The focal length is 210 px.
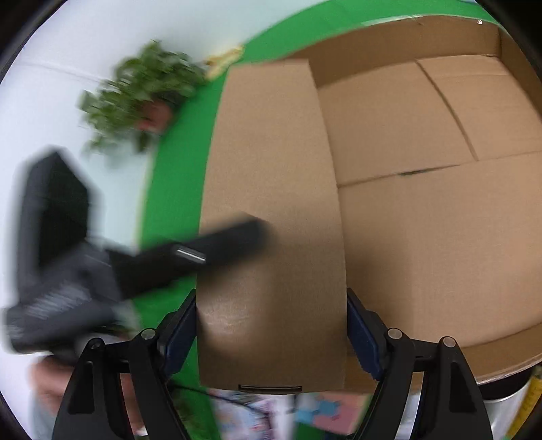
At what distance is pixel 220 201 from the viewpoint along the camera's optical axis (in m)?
0.116

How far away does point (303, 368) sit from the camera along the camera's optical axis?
0.094 meters

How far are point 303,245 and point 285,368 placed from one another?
67 millimetres

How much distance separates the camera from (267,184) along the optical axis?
0.381ft

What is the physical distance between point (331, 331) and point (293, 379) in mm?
35

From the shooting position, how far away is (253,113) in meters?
0.128

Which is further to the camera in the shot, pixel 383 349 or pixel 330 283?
pixel 330 283

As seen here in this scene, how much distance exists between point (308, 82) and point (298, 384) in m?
0.214

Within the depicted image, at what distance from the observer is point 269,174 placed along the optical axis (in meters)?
0.118

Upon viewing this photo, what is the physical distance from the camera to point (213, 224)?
111 mm

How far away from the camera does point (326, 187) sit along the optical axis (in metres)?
0.114

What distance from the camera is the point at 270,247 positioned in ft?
0.341

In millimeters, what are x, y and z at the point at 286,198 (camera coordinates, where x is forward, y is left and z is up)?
(112, -8, 19)

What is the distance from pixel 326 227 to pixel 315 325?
0.052 metres

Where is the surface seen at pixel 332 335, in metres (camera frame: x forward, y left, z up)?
(0.098, -0.032, -0.055)

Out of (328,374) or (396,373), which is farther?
(328,374)

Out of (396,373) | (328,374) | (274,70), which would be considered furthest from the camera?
(274,70)

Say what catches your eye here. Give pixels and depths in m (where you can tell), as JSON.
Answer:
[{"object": "silver can", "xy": [504, 416]}, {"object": "large open cardboard tray", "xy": [440, 237]}, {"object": "flat brown cardboard box", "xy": [271, 219], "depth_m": 0.107}, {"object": "potted plant", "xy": [142, 97]}]
